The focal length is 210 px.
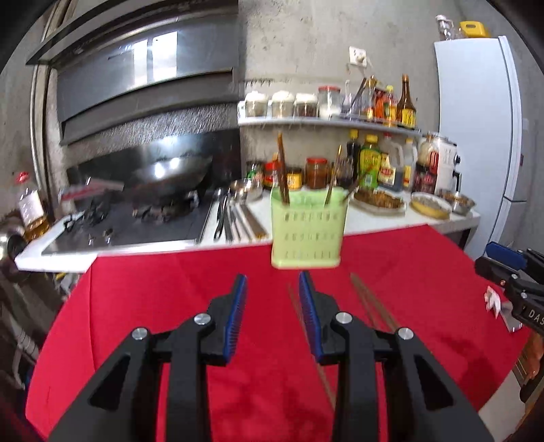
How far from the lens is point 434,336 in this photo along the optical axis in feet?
0.73

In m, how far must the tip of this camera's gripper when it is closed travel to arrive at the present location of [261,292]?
0.23

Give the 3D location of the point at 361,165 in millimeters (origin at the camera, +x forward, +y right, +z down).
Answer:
(831, 395, -279)

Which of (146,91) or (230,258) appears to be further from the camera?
(146,91)

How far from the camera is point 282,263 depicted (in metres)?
0.41

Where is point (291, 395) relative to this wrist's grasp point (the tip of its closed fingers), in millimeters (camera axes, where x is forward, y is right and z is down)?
(57, 24, 159)

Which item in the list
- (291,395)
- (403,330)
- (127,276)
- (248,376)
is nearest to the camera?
(403,330)

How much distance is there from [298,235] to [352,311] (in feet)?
0.54

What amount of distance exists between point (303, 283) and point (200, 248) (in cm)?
40.3

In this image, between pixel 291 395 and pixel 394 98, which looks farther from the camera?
pixel 394 98

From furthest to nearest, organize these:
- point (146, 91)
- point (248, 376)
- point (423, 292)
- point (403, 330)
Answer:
point (146, 91) > point (423, 292) > point (248, 376) > point (403, 330)

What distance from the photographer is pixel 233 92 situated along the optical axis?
0.64m

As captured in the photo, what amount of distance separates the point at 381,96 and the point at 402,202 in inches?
18.54

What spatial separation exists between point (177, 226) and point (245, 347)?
1.371 feet

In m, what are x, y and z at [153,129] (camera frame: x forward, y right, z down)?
(0.682, -0.476, -0.405)

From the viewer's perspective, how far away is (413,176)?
76.8cm

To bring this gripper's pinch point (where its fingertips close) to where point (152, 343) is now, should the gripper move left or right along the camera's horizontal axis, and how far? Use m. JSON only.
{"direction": "left", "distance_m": 0.046}

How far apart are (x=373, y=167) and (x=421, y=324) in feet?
2.41

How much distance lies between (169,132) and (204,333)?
0.85m

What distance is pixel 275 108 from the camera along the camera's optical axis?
648 millimetres

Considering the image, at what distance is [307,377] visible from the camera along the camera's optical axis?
208mm

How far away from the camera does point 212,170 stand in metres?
0.81

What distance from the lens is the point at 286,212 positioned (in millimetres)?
354

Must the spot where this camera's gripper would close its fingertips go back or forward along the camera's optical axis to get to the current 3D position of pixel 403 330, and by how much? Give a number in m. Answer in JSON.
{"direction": "back", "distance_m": 0.066}

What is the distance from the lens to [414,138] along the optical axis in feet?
2.49

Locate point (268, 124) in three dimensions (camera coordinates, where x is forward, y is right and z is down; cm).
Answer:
(75.3, -1.1, -41.0)
